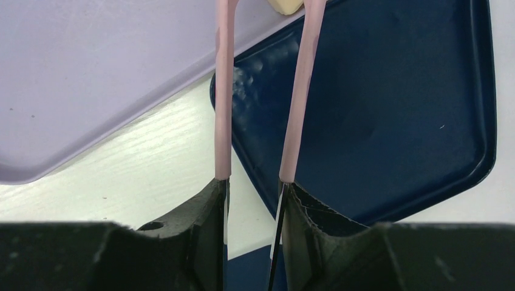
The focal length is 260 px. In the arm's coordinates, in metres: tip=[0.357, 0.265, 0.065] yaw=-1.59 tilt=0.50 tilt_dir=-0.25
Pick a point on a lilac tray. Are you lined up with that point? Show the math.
Lilac tray: at (99, 57)
Going straight down, the gripper lands at: (245, 142)
Offset right in the picture ≈ -0.091 m
Offset up in the picture ≈ 0.062 m
Picture right, in the arm's axes = (cos(yaw), sin(yaw)) = (cos(-1.59), sin(-1.59)) = (-0.019, -1.000)
Picture up, in the arm's axes = (-sin(yaw), cos(yaw)) = (1.000, -0.019)
Move = offset right × picture right + offset up × picture up = -0.091 × (-0.019, -1.000) + 0.062 × (1.000, -0.019) = (0.064, 0.090) m
Target = tip + move = (0.357, 0.265) + (0.064, 0.090) = (0.421, 0.355) m
Length of the move = √(0.064² + 0.090²) = 0.110 m
Lined up (within 0.02 m)? 0.110 ≥ 0.02, so no
